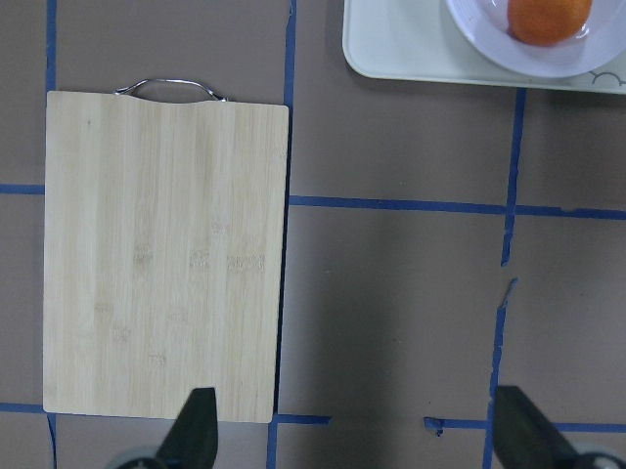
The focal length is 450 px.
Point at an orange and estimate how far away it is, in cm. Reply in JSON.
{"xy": [547, 18], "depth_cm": 41.3}
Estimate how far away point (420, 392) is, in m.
0.494
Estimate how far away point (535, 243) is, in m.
0.479
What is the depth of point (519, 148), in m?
0.470
